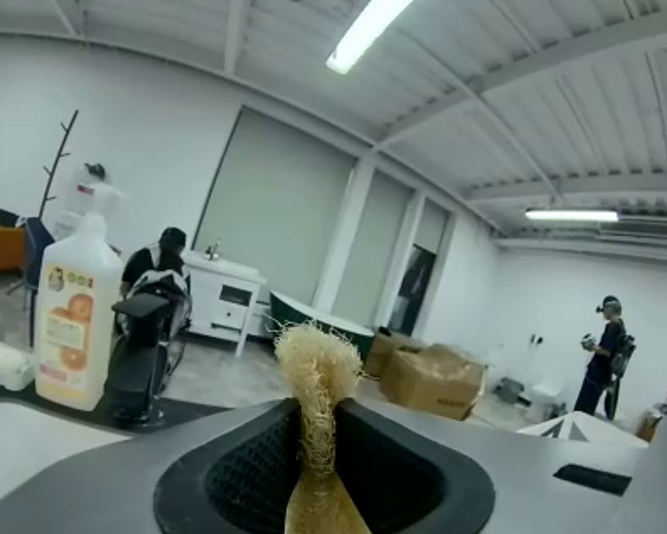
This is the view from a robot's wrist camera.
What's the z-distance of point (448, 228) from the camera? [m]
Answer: About 4.01 meters.
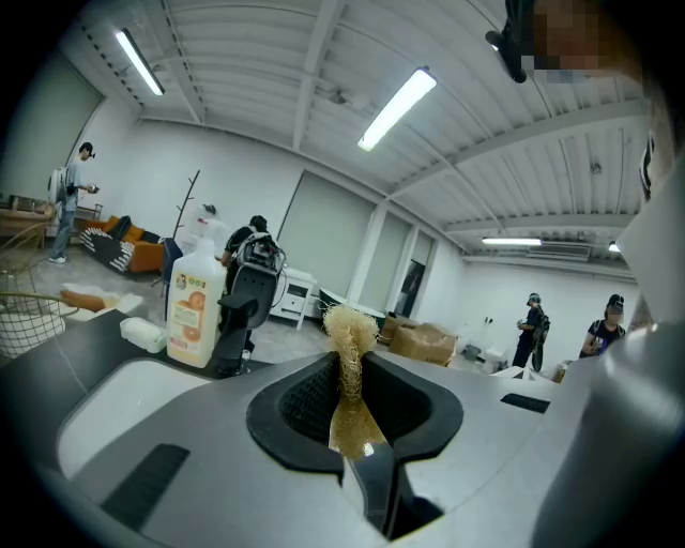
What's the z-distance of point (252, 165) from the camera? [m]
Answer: About 2.25 meters.
